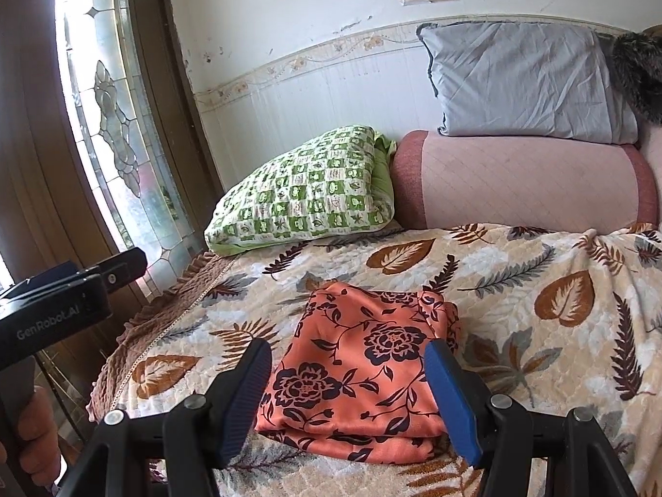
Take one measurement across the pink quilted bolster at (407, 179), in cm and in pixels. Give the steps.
Physical size ≈ 8.4 cm
Edges: (391, 179), (422, 180)
Size in the image = √((422 - 391)² + (180 - 179)²) = 31 px
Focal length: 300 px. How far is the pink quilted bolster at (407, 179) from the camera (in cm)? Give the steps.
Depth = focal length · physical size / size in the image = 300 · 8.4 / 31 = 81.3 cm
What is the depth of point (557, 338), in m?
0.361
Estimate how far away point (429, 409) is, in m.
0.271
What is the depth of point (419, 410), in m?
0.273
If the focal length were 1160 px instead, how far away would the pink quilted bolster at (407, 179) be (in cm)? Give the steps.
Depth = focal length · physical size / size in the image = 1160 · 8.4 / 31 = 314.3 cm
